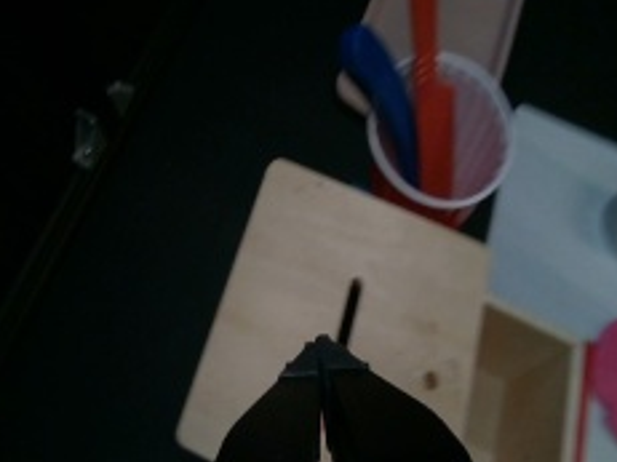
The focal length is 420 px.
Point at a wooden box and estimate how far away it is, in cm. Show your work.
Pixel: (292, 247)
Edge pixels: (221, 300), (573, 428)
Size in the image = √((573 − 221)² + (428 − 300)²) = 375 px
Physical size ≈ 22.2 cm
Depth = focal length × physical size / size in the image = 420 × 22.2 / 375 = 24.9 cm
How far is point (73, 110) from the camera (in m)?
0.383
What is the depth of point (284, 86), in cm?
42.7
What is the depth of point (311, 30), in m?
0.441
